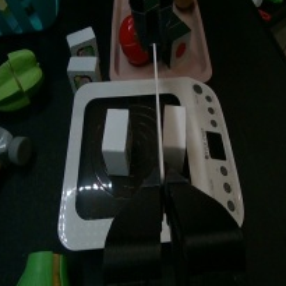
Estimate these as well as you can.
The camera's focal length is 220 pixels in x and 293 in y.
The spot at pixel (265, 94) sits 11.0 in from the camera.
The camera is separated from the spot at pixel (60, 18) by 14.3 in.
The depth of the spot at pixel (138, 87) is 9.7 in.
Comparing the spot at pixel (237, 244) with the spot at pixel (247, 67), the object at greater depth is the spot at pixel (247, 67).
From the viewpoint of this photo, the spot at pixel (204, 63) is 11.5 in away.
From where the picture was taken, the spot at pixel (191, 10) is about 13.5 in away.
